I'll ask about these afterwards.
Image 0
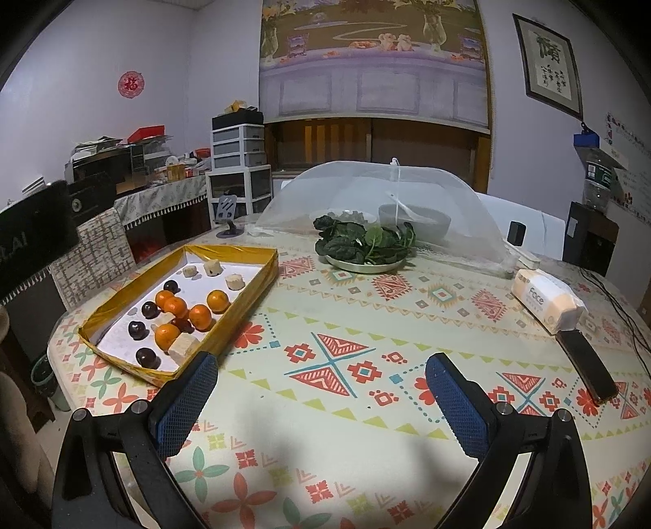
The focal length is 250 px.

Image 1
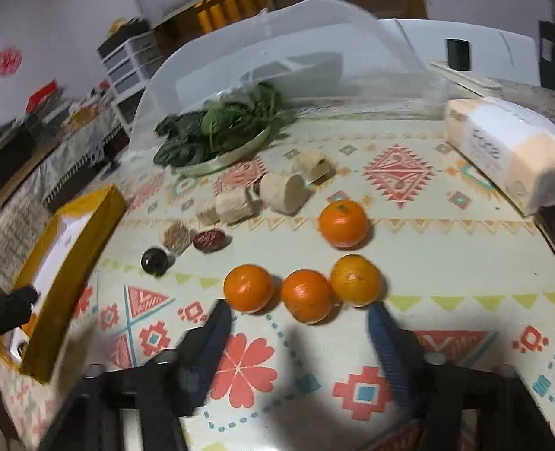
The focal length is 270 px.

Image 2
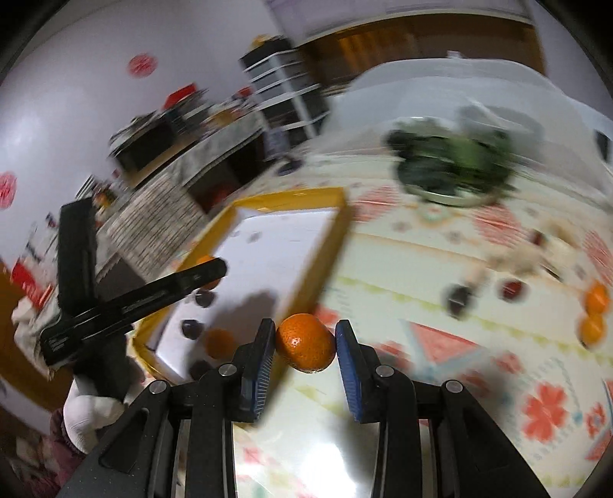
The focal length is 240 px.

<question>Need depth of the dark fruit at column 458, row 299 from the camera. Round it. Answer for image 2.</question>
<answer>6 in</answer>
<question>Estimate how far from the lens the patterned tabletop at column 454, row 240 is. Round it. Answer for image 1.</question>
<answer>6 in</answer>
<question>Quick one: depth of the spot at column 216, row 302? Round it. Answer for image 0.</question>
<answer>13 in</answer>
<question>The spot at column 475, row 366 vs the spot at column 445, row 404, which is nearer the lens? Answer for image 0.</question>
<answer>the spot at column 445, row 404</answer>
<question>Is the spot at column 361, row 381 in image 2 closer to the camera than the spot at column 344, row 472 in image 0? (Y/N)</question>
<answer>Y</answer>
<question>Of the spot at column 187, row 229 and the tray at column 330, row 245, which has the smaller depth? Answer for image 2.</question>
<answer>the tray at column 330, row 245</answer>
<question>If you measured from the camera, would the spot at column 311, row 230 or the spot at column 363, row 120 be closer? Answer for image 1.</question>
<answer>the spot at column 311, row 230</answer>
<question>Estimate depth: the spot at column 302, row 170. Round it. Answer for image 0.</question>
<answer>65 in</answer>
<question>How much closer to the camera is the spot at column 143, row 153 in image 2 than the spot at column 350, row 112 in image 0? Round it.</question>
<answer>11 in</answer>
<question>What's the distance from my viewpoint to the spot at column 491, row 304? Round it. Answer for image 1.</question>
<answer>5 in</answer>
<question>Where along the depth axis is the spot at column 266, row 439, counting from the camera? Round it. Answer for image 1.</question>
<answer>4 in</answer>
